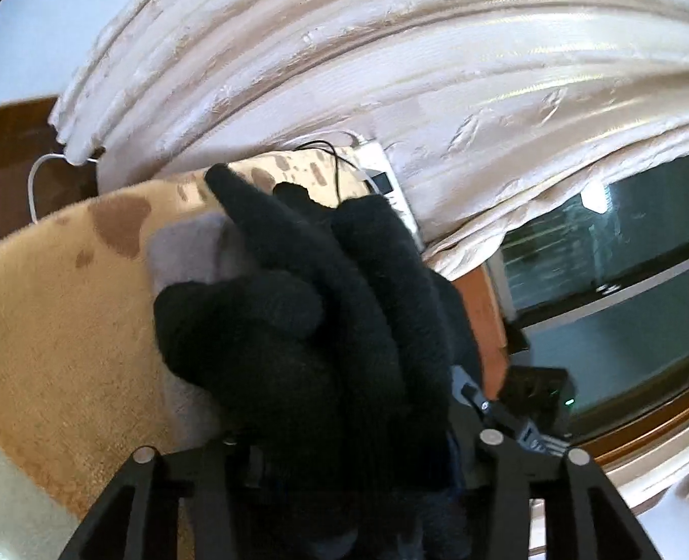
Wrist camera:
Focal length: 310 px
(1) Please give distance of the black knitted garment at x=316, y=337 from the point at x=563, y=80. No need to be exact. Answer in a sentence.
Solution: Measured point to point, the black knitted garment at x=316, y=337 and the point at x=563, y=80 are 25 inches apart.
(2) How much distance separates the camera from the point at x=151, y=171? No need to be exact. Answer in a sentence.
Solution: The camera sees the point at x=151, y=171 at a depth of 25 inches.
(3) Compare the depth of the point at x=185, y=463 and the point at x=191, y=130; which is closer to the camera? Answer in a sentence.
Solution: Of the point at x=185, y=463 and the point at x=191, y=130, the lower depth value goes to the point at x=185, y=463.
